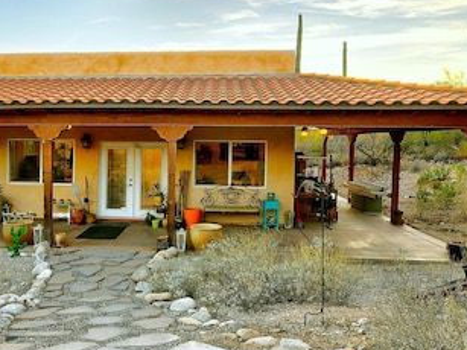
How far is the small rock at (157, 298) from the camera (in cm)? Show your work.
Opposite edges: (142, 298), (172, 296)
True size ≈ 36.0 cm
Size in the image = √((172 − 142)² + (298 − 296)²) = 30 px
Focal length ≈ 540 px
Depth = focal length × true size / size in the image = 540 × 36.0 / 30 = 648.0 cm
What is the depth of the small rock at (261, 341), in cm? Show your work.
Opposite edges: (245, 341), (277, 341)
True size ≈ 28.3 cm
Size in the image = 277 − 245 = 32 px
Depth = focal length × true size / size in the image = 540 × 28.3 / 32 = 477.6 cm
